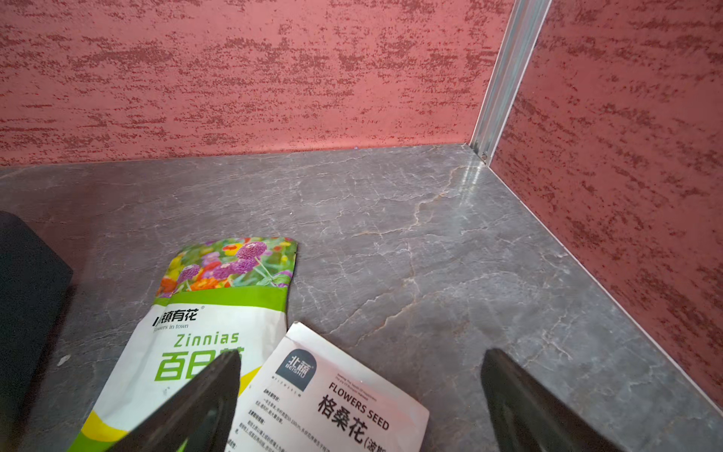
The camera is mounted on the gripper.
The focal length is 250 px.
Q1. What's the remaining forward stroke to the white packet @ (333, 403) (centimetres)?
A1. 3.5 centimeters

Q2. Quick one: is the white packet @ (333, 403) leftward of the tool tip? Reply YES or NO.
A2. YES

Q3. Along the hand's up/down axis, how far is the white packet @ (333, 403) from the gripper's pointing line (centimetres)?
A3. down by 8.3 centimeters

